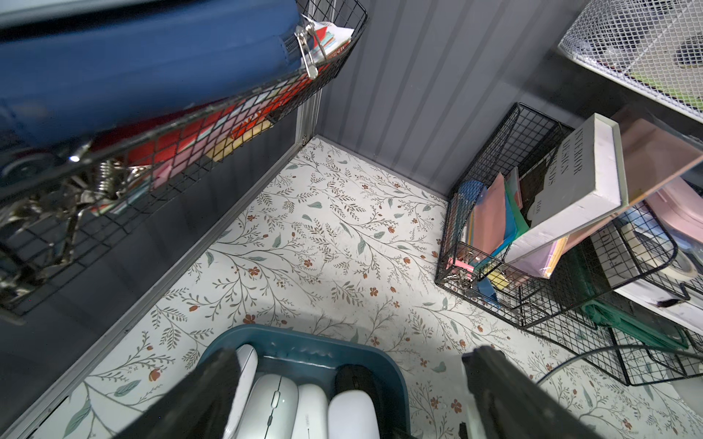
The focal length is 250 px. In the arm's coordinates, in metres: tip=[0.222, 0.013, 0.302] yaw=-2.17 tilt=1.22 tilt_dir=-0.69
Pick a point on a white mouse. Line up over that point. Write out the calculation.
White mouse: at (311, 416)
Where the gripper would land: (294, 422)
Offset right in the image ≈ 0.019 m
Offset up in the image ≈ 0.006 m
Image right, in the arm's axes = (cos(yaw), sin(yaw)) = (cos(-2.17), sin(-2.17)) = (-0.564, -0.826)
Image up, in the arm's axes = (-sin(yaw), cos(yaw)) = (0.826, -0.564)
Move = offset right · image right + offset up · image up = 0.019 · (-0.564, -0.826) + 0.006 · (0.826, -0.564) = (-0.006, -0.019) m
Target = tip + move = (0.222, 0.013) + (-0.006, -0.019) = (0.216, -0.006) m
Distance to move = √((-0.006)² + (-0.019)²) = 0.01992 m
Lined up already (within 0.02 m)? 0.01992 < 0.02, so yes
